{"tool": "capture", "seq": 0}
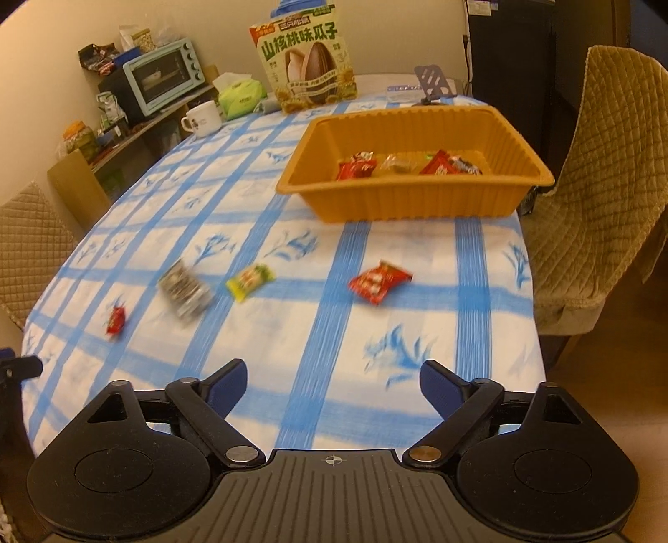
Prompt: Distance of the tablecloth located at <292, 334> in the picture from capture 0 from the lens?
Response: Roughly 0.265 meters.

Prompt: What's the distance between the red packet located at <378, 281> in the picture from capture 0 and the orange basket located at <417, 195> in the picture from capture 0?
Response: Roughly 0.101 meters.

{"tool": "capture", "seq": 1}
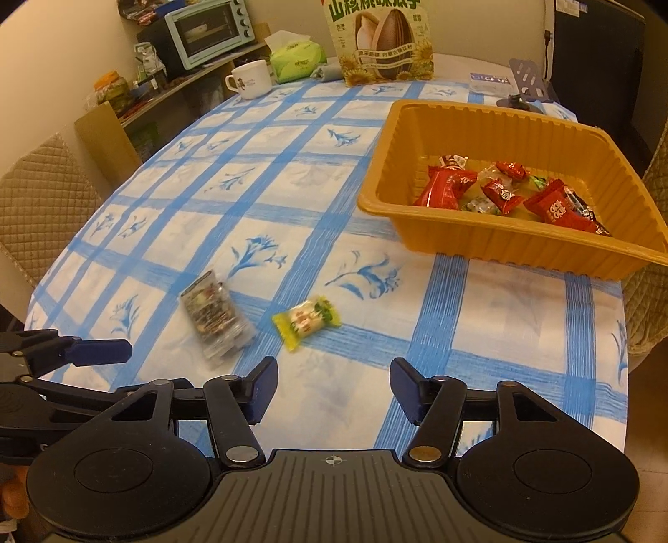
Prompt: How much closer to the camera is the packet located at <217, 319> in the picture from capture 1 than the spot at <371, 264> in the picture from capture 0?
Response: 0.064 meters.

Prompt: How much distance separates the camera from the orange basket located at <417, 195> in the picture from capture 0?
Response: Roughly 0.292 meters.

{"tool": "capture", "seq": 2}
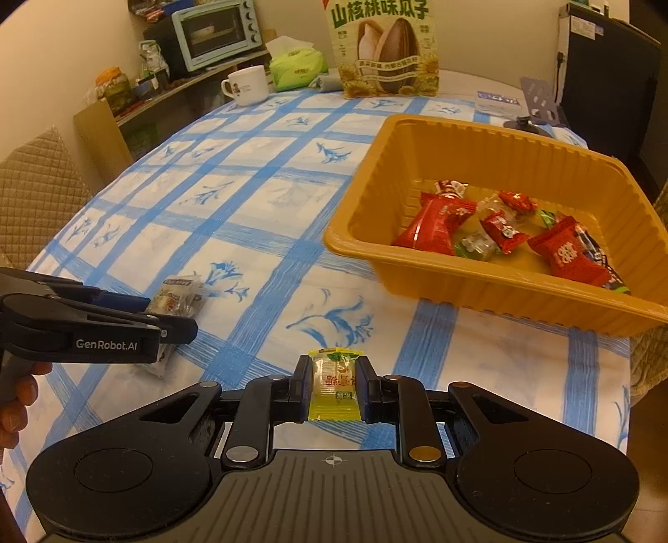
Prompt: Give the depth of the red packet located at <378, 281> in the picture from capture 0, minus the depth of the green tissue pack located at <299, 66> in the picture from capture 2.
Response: -0.348 meters.

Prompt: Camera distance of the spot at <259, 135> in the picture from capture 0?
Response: Roughly 0.613 meters.

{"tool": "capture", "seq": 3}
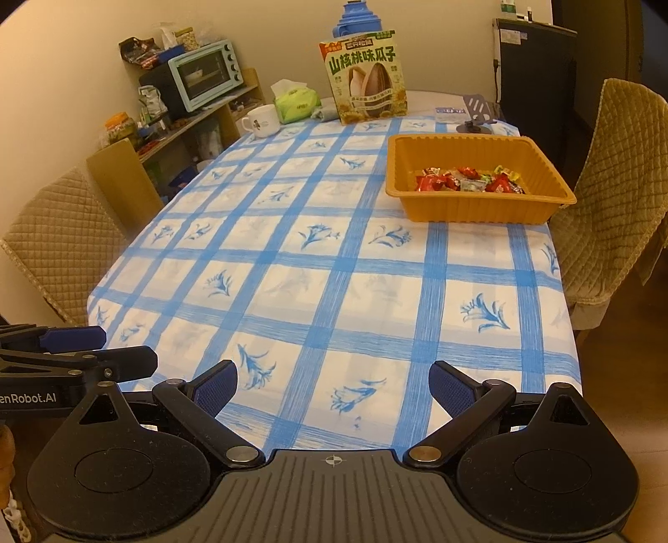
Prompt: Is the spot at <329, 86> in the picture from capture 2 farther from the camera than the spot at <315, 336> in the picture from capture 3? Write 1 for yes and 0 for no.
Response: 1

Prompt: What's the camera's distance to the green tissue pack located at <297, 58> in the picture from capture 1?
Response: Roughly 0.624 meters.

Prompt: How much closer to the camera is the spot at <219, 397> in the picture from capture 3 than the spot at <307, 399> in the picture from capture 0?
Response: 0.118 meters.

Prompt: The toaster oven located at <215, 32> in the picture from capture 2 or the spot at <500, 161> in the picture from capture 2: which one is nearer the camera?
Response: The spot at <500, 161> in the picture from capture 2.

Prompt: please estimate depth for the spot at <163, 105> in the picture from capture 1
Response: Roughly 1.202 meters.

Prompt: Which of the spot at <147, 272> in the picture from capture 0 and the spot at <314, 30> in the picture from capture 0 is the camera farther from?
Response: The spot at <314, 30> in the picture from capture 0.

